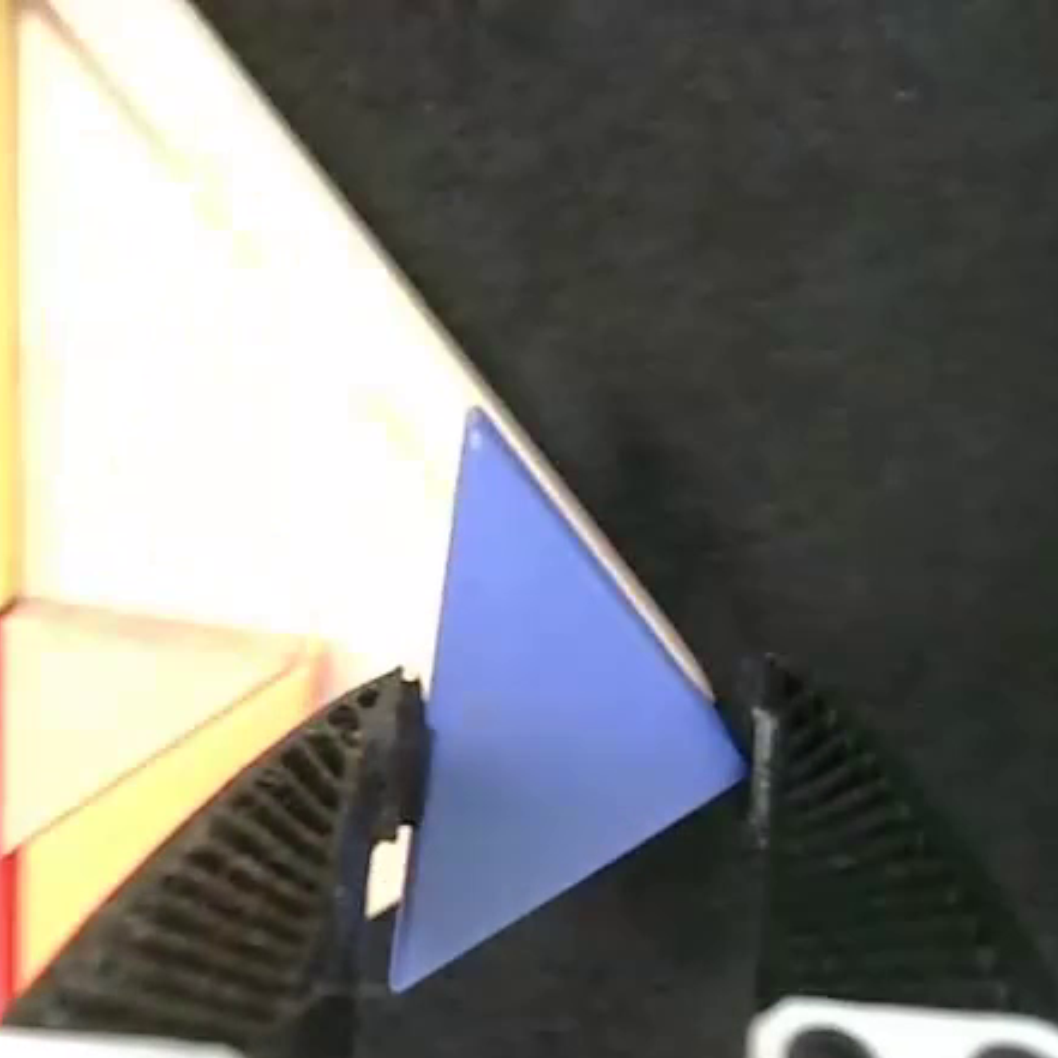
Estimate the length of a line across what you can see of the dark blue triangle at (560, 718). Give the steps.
True size ≈ 3.5 cm
Opposite edges: (430, 700), (730, 742)
Apparent size = √((730 - 430)² + (742 - 700)²) = 303 px
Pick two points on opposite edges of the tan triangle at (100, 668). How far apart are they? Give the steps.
True size ≈ 2.2 cm
Opposite edges: (60, 606), (155, 752)
Apparent size = √((155 - 60)² + (752 - 606)²) = 174 px
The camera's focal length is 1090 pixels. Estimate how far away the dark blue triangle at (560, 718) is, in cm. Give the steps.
Distance = focal length × true size / apparent size = 1090 × 3.5 / 303 = 12.6 cm
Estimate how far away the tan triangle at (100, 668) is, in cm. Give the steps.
Distance = focal length × true size / apparent size = 1090 × 2.2 / 174 = 13.8 cm
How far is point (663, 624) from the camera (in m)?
0.145
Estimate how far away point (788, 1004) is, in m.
0.082
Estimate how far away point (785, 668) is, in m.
0.126
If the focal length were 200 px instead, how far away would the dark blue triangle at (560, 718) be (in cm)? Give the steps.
Distance = focal length × true size / apparent size = 200 × 3.5 / 303 = 2.3 cm
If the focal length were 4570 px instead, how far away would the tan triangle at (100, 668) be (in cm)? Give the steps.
Distance = focal length × true size / apparent size = 4570 × 2.2 / 174 = 57.8 cm
